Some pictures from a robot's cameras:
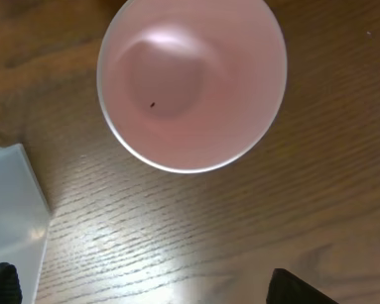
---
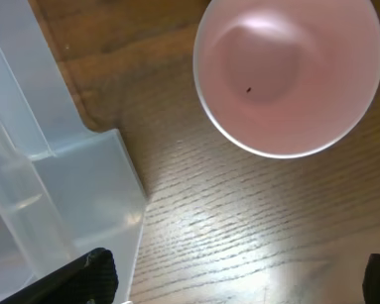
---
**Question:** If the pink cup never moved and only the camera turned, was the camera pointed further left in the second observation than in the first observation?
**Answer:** Yes.

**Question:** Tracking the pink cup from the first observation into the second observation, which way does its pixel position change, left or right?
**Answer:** Right.

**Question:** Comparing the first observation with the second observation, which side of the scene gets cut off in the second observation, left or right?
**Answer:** Right.

